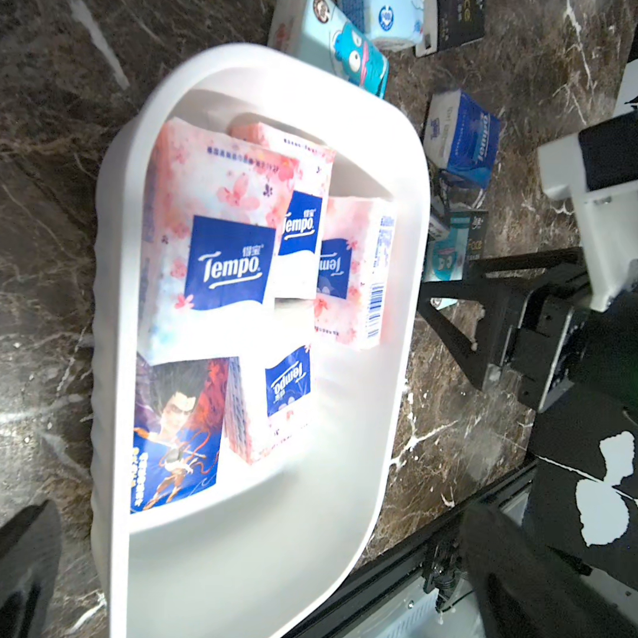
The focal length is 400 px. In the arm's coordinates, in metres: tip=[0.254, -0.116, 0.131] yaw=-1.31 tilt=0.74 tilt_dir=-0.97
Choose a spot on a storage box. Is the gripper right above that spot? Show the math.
Storage box: at (267, 575)
Going straight down, the gripper lands at: (134, 399)
Gap right in the image: about 0.061 m
Gap up in the image: about -0.117 m
Image right, in the arm's axes = (cos(yaw), sin(yaw)) = (cos(-1.31), sin(-1.31)) = (0.258, -0.966)
Image up, in the arm's axes = (-sin(yaw), cos(yaw)) = (0.966, 0.258)
Move = gap right * image right + gap up * image up = 0.061 * (0.258, -0.966) + (-0.117) * (0.966, 0.258) = (-0.097, -0.089) m
New position = tip + move = (0.254, -0.116) + (-0.097, -0.089) = (0.157, -0.205) m
Distance to move = sqrt((-0.097)^2 + (-0.089)^2) = 0.132 m
Lined up (within 0.02 m)? 0.132 >= 0.02, so no
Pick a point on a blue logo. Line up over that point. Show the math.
Blue logo: at (222, 251)
Going straight down, the gripper lands at: (134, 399)
Gap right in the image: about 0.023 m
Gap up in the image: about 0.055 m
Image right, in the arm's axes = (cos(yaw), sin(yaw)) = (cos(-1.31), sin(-1.31)) = (0.258, -0.966)
Image up, in the arm's axes = (-sin(yaw), cos(yaw)) = (0.966, 0.258)
Move = gap right * image right + gap up * image up = 0.023 * (0.258, -0.966) + 0.055 * (0.966, 0.258) = (0.059, -0.008) m
New position = tip + move = (0.254, -0.116) + (0.059, -0.008) = (0.313, -0.124) m
Distance to move = sqrt(0.059^2 + (-0.008)^2) = 0.060 m
Lined up before the move (within 0.02 m)? 0.060 >= 0.02, so no
